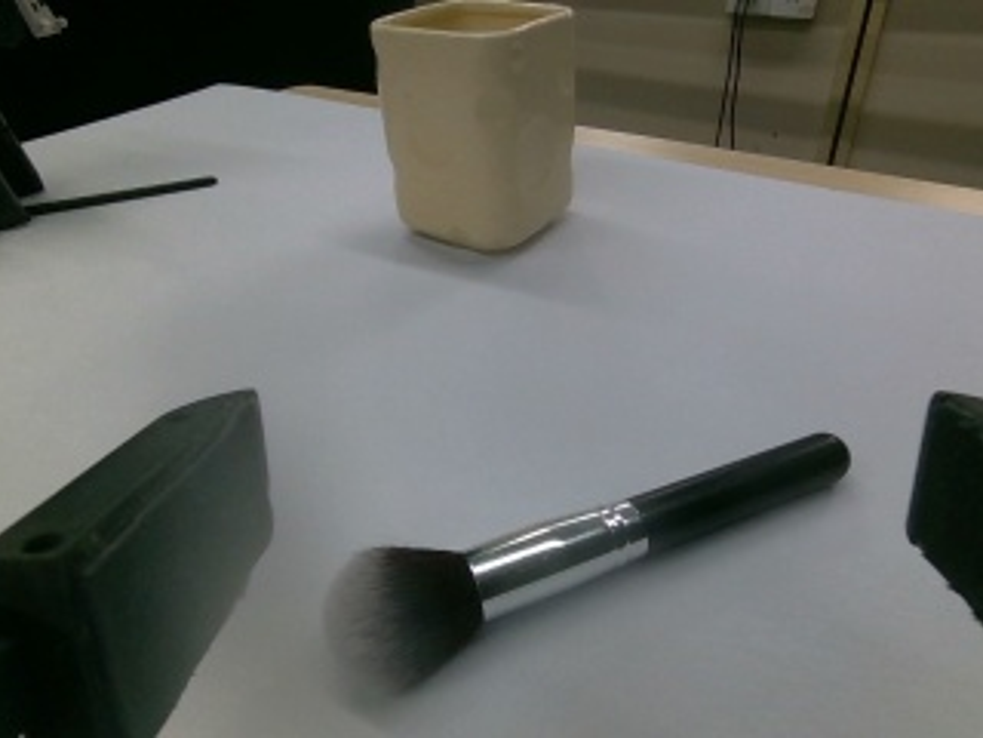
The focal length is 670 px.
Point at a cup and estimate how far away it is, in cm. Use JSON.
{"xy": [477, 124], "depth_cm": 30.6}
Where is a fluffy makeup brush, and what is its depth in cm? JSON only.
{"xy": [600, 530], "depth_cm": 18.6}
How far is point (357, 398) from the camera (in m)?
0.262
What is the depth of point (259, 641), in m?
0.180
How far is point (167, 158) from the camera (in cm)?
49.9
